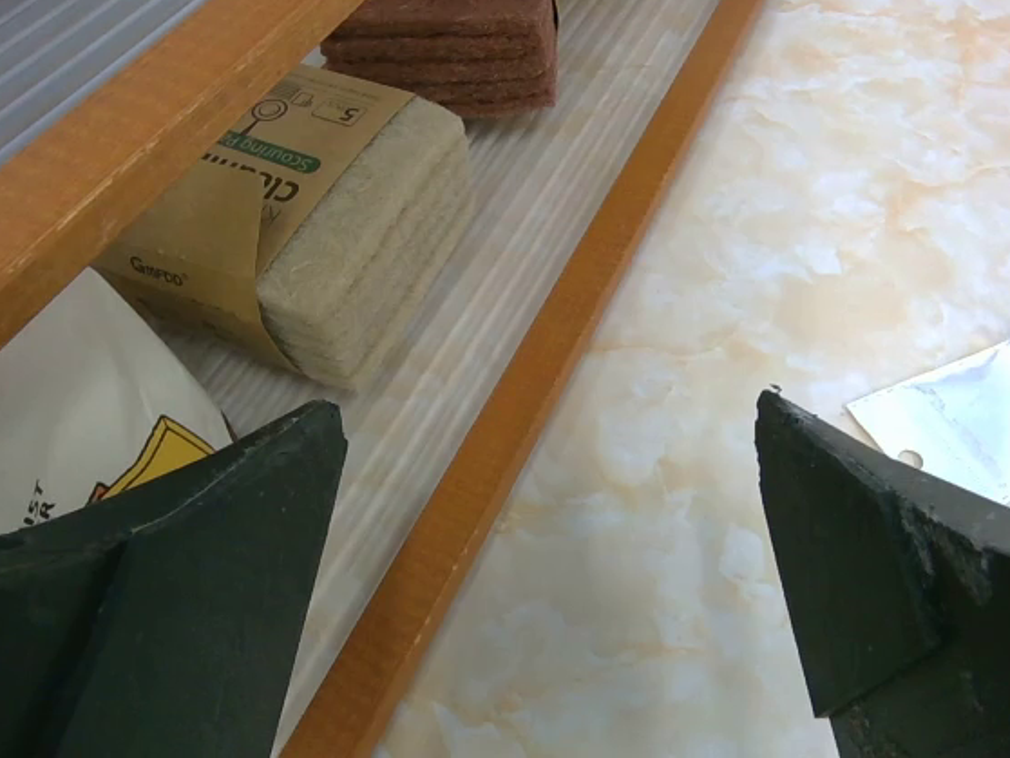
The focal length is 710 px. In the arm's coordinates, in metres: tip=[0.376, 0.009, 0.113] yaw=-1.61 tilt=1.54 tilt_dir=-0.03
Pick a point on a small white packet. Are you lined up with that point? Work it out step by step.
Small white packet: at (992, 415)
Spot straight below the gripper: (563, 572)
Offset right in the image ≈ 0.147 m
Offset up in the image ≈ 0.048 m
Image right, in the arm's axes = (cos(yaw), sin(yaw)) = (cos(-1.61), sin(-1.61)) = (-0.039, -0.999)
Image up, in the arm's axes = (-sin(yaw), cos(yaw)) = (0.999, -0.039)
Move = offset right * image right + offset up * image up = 0.147 * (-0.039, -0.999) + 0.048 * (0.999, -0.039) = (0.042, -0.149) m
Goal = tip + move = (0.376, 0.009) + (0.042, -0.149) = (0.418, -0.140) m
Length of the move = sqrt(0.042^2 + (-0.149)^2) = 0.155 m
Lined up (within 0.02 m)? 0.155 >= 0.02, so no
